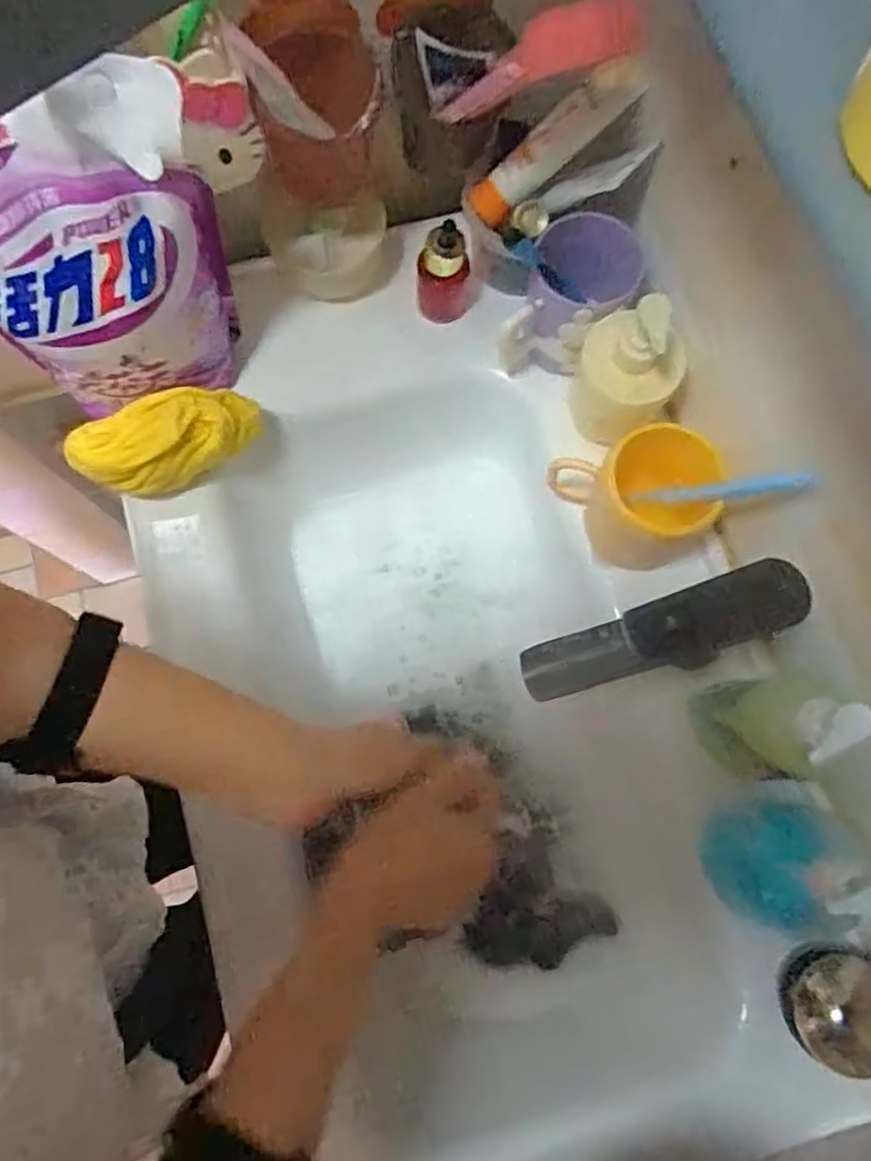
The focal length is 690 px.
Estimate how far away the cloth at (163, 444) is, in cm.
56.3
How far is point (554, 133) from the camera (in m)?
0.543
